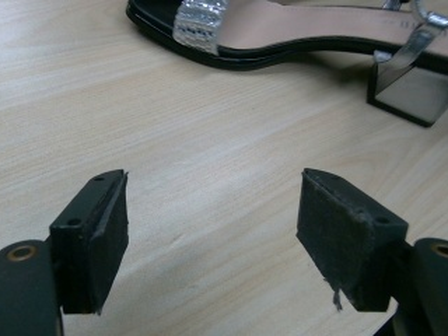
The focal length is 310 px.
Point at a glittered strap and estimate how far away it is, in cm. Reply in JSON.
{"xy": [199, 17], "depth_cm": 20.3}
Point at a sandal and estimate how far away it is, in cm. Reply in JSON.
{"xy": [429, 49], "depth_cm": 19.1}
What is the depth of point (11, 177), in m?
0.15
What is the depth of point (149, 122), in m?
0.18
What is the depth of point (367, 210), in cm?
7.1
